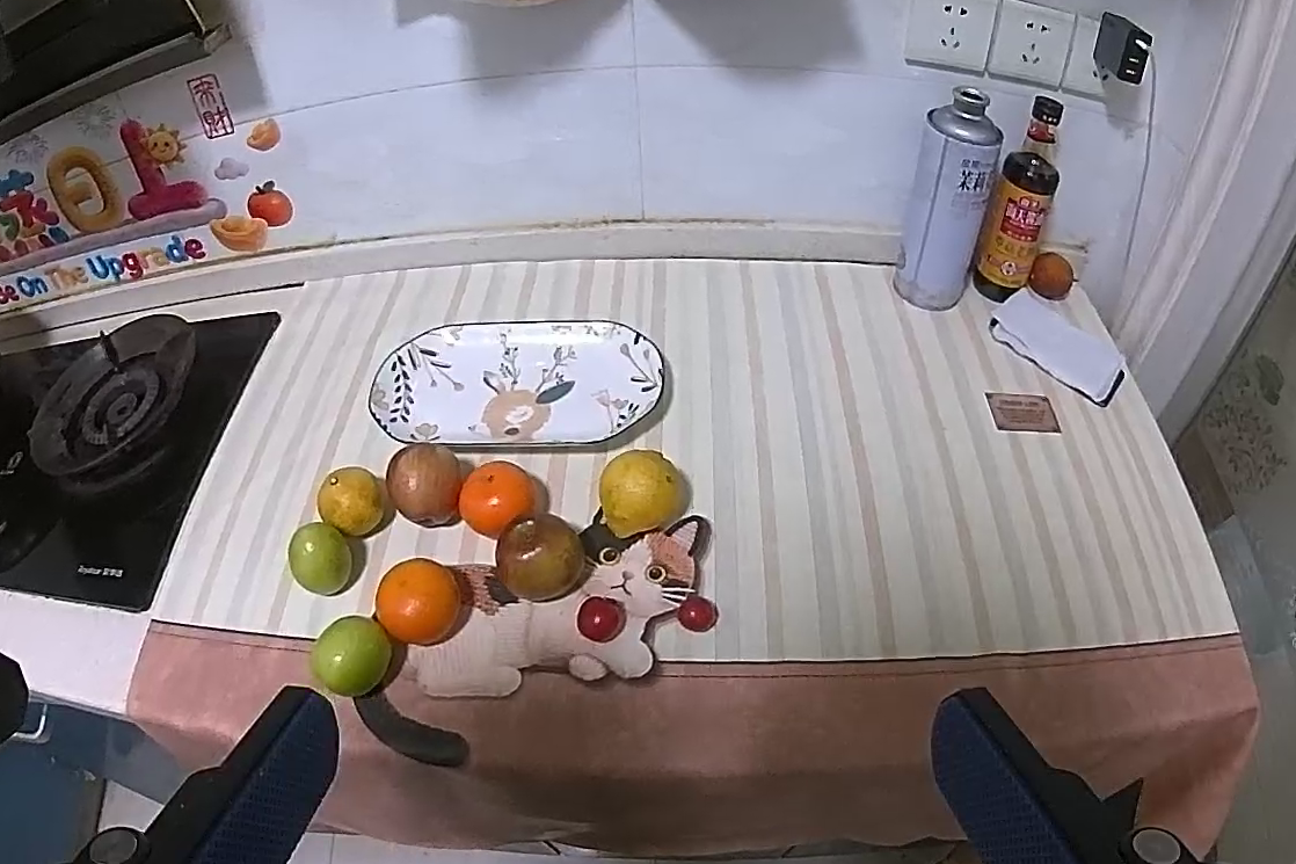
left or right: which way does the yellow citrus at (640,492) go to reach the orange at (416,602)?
left

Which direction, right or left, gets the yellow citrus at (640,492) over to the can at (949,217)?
right

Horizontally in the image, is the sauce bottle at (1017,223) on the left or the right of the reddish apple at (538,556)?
right

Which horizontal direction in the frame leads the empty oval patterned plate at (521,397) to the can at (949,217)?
right

